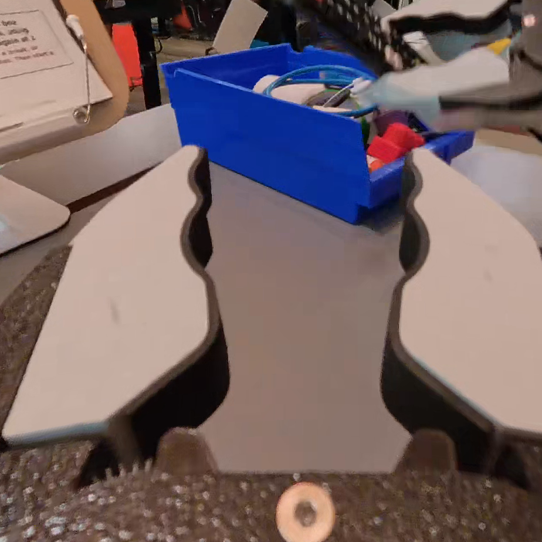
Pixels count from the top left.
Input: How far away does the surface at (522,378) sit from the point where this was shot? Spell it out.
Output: sixty-seven millimetres
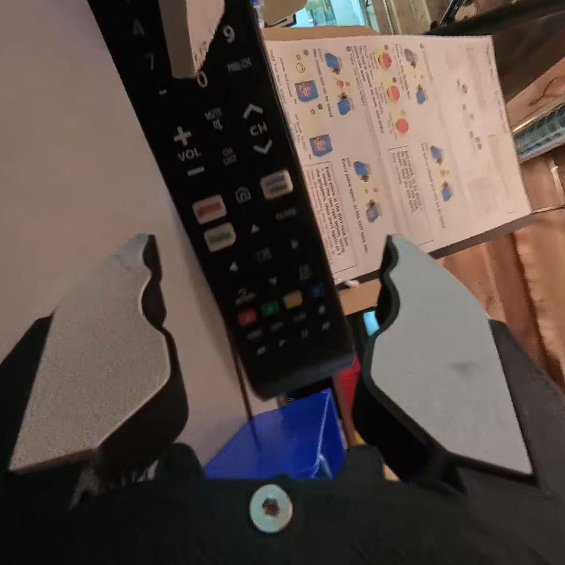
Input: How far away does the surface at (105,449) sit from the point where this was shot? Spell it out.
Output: sixty-three millimetres
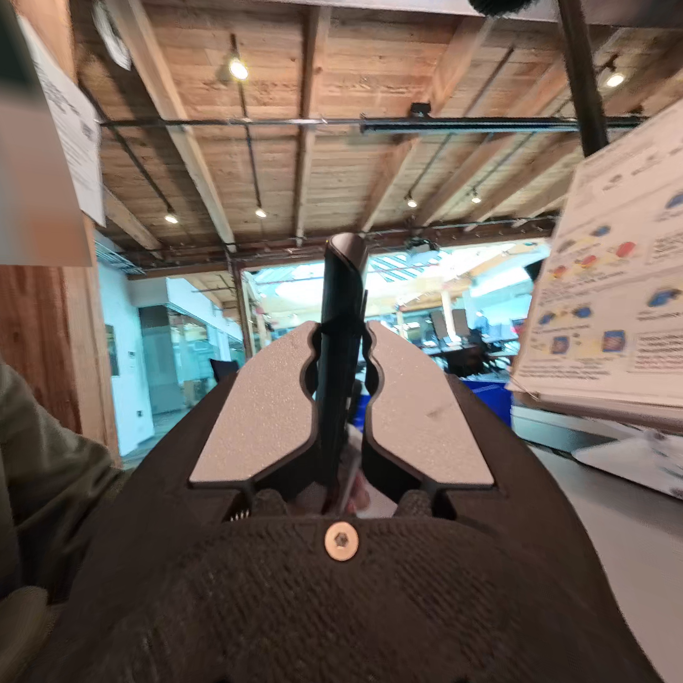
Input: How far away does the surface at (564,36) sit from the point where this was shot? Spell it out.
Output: seven hundred four millimetres
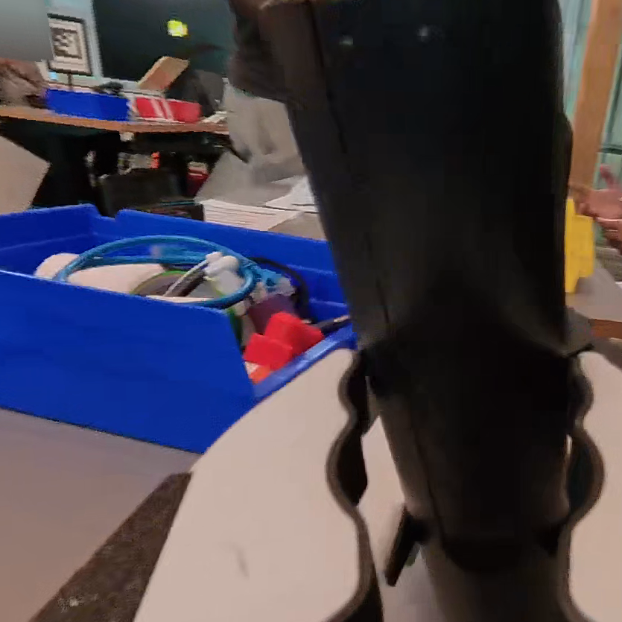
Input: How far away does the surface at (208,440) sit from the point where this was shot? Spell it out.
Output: three hundred ninety-two millimetres
